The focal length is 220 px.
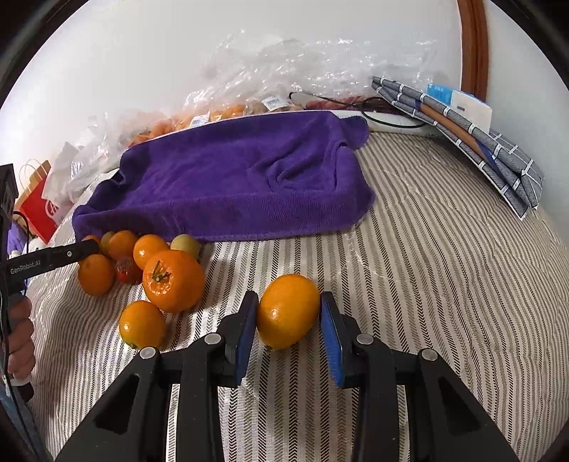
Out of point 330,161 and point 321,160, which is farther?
point 321,160

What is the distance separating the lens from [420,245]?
0.149 meters

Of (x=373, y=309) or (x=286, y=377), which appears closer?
(x=286, y=377)

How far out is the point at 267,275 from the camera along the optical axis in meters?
0.149

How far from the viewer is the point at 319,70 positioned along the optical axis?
330mm

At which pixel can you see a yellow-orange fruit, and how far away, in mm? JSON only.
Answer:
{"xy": [288, 311], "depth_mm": 99}

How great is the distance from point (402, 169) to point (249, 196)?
183mm

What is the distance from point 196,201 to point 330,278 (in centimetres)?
11.2

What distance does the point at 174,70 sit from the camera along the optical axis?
346 millimetres

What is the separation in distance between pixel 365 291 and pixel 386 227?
2.43 inches

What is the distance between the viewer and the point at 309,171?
210mm

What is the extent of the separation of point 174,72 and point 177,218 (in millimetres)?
464

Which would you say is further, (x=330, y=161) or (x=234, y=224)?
(x=330, y=161)

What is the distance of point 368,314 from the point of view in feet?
0.398

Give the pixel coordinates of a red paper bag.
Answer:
[36, 210]

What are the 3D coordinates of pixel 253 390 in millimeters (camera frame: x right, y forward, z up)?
(-19, 98, -80)

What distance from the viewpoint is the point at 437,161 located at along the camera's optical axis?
233 millimetres

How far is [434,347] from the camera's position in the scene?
0.098 metres

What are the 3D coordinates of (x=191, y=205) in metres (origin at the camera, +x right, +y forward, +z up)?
(-0.074, 0.154, 0.028)
